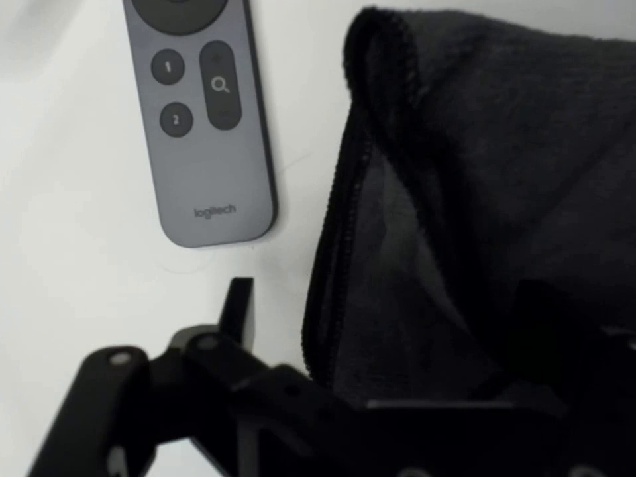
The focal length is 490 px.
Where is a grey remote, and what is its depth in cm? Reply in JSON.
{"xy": [191, 35], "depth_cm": 18.7}
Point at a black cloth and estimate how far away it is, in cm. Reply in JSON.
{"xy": [523, 174], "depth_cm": 15.9}
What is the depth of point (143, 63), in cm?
19.0
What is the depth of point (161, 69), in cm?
18.9
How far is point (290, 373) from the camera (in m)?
0.10
